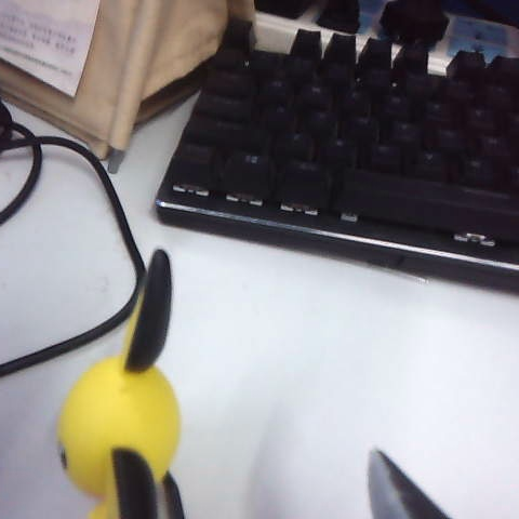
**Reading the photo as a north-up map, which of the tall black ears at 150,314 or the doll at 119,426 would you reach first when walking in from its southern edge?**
the doll

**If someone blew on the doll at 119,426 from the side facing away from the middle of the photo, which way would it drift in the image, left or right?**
right

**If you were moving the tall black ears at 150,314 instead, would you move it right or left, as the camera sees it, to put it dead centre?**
right

